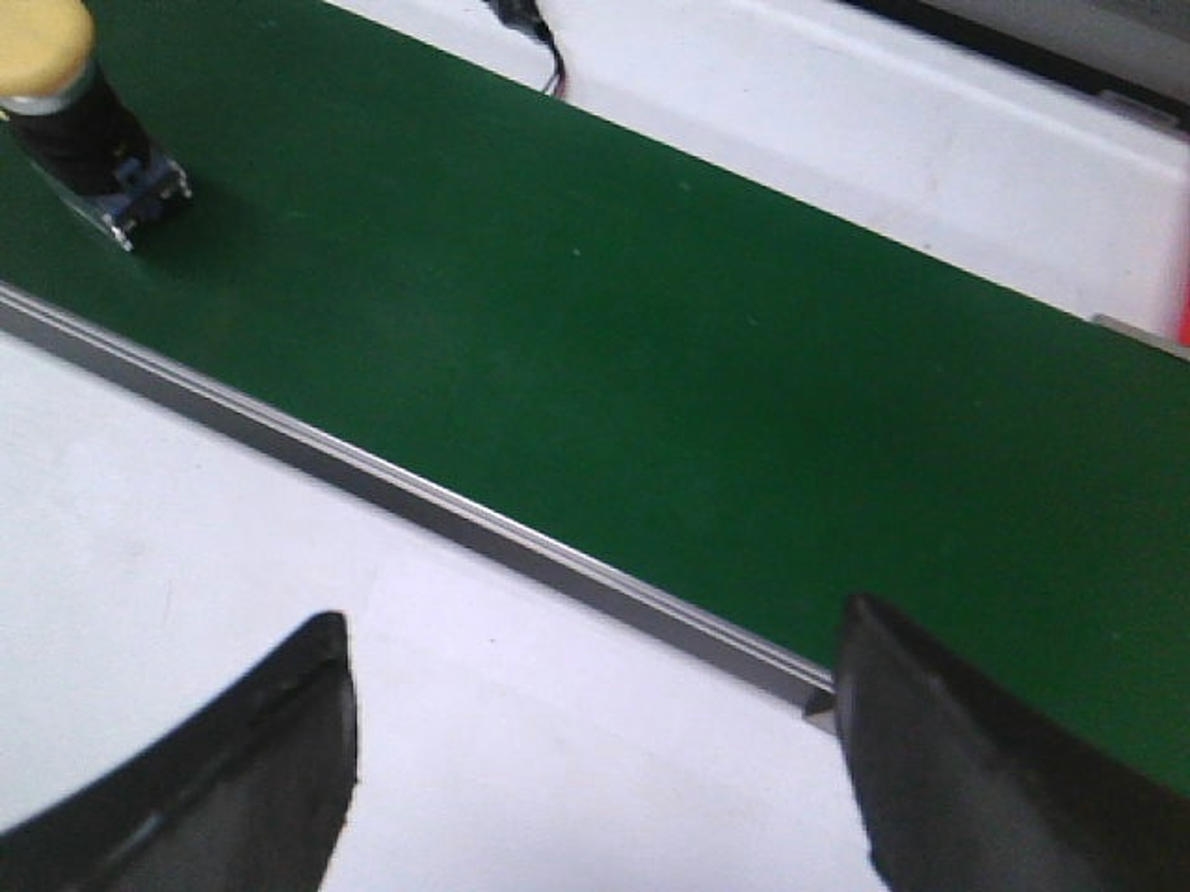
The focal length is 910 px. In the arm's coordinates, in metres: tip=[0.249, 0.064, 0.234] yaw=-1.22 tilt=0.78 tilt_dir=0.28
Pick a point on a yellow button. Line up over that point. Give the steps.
Yellow button: at (47, 36)
Where the gripper would land: (574, 777)
Gap right in the image ≈ -0.131 m
Gap up in the image ≈ 0.164 m
Image right, in the arm's axes = (cos(yaw), sin(yaw)) = (cos(-1.22), sin(-1.22)) = (0.344, -0.939)
Image up, in the arm's axes = (-sin(yaw), cos(yaw)) = (0.939, 0.344)
Move = gap right * image right + gap up * image up = -0.131 * (0.344, -0.939) + 0.164 * (0.939, 0.344) = (0.109, 0.179) m
New position = tip + move = (0.249, 0.064) + (0.109, 0.179) = (0.358, 0.243) m
Distance to move = sqrt(0.109^2 + 0.179^2) = 0.210 m
Lined up before the move (within 0.02 m)? 0.210 >= 0.02, so no
